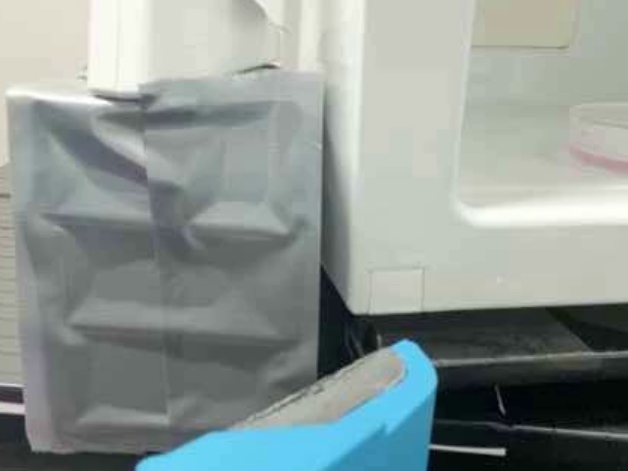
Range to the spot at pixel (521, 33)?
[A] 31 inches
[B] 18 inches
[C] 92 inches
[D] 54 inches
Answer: B
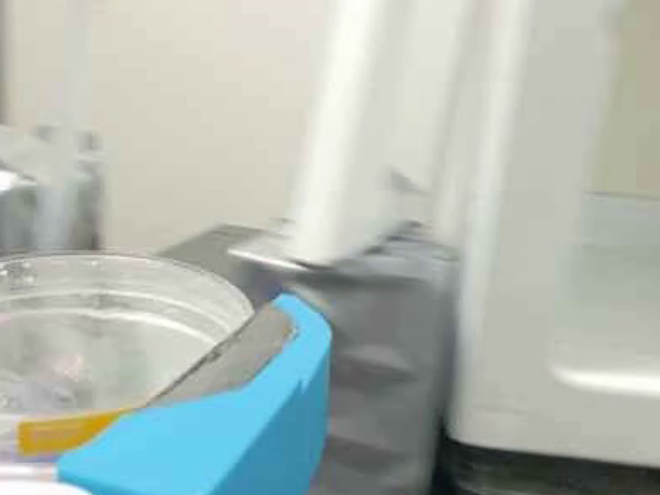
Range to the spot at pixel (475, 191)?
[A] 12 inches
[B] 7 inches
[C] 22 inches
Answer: A
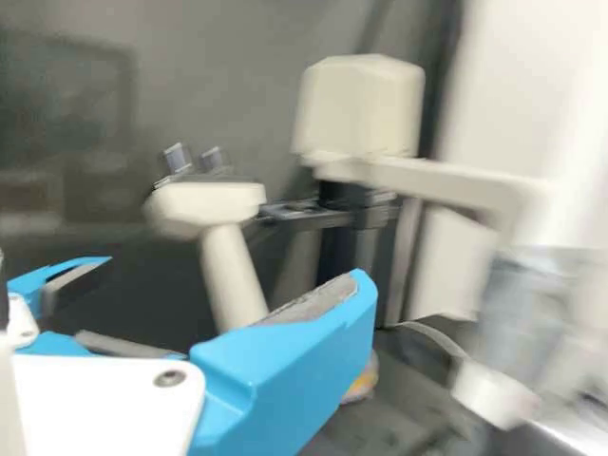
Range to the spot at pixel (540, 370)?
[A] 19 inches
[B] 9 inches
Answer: B
